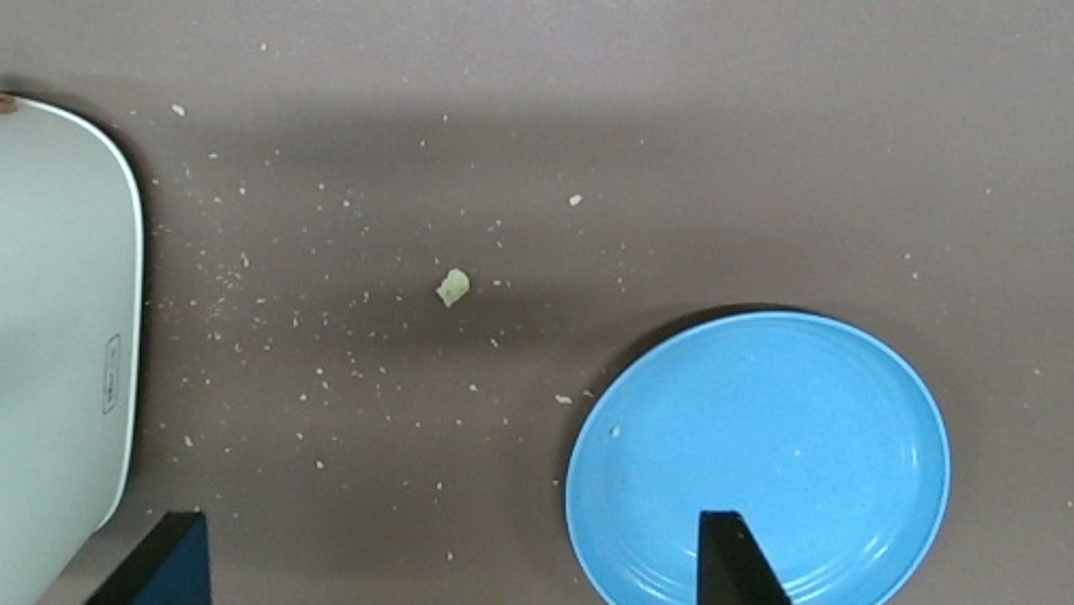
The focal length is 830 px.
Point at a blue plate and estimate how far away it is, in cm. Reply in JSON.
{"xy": [785, 419], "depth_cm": 43.4}
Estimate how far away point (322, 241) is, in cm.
41.3
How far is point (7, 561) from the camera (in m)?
0.32
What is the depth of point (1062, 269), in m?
0.42
